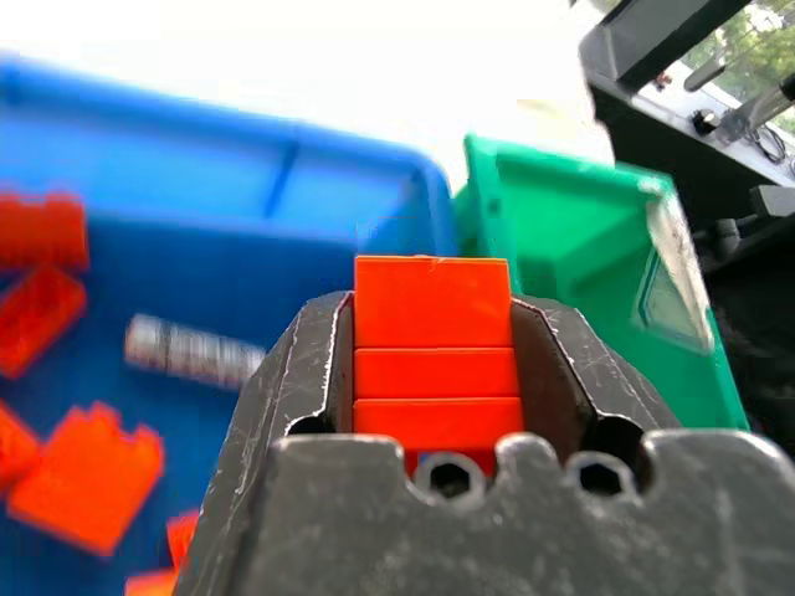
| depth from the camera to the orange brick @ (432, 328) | 91 mm |
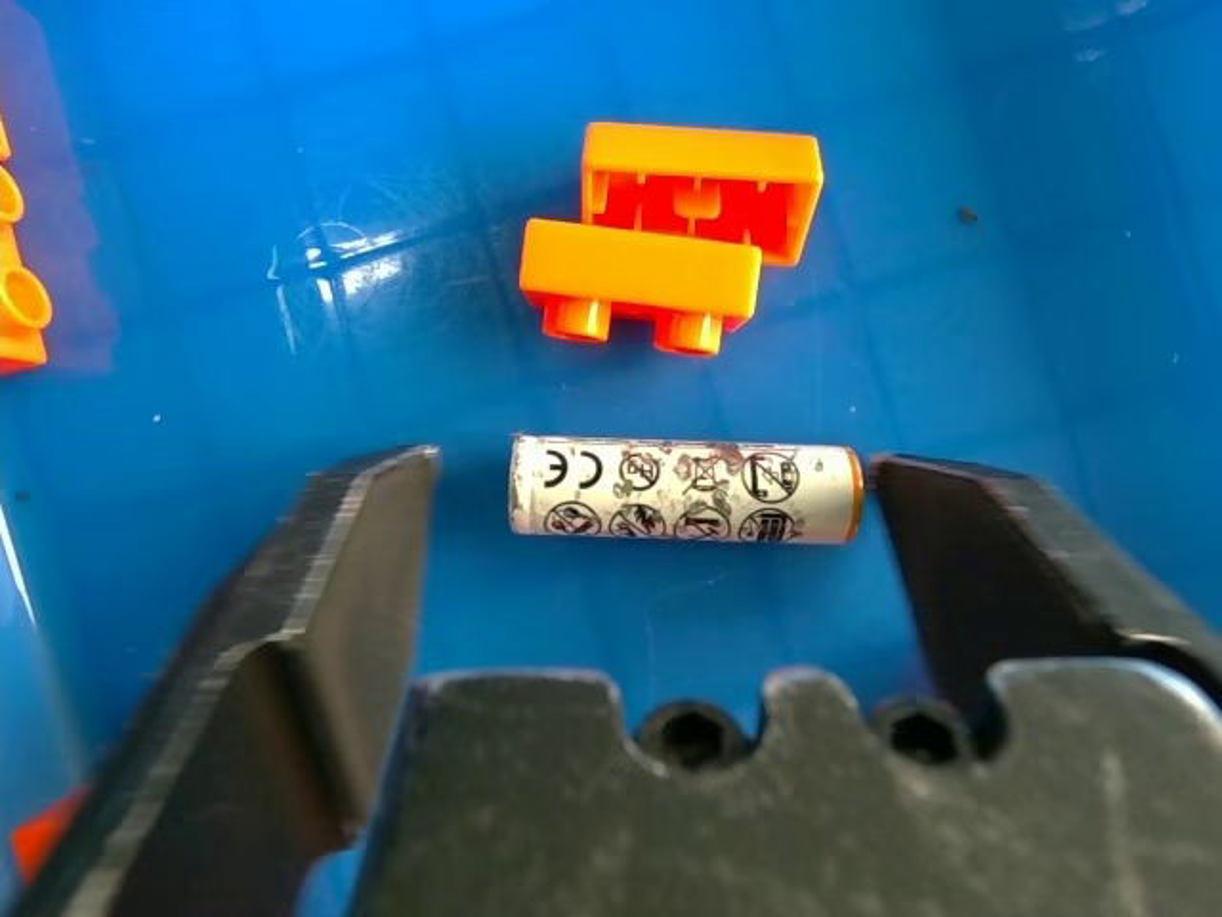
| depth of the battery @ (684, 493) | 100 mm |
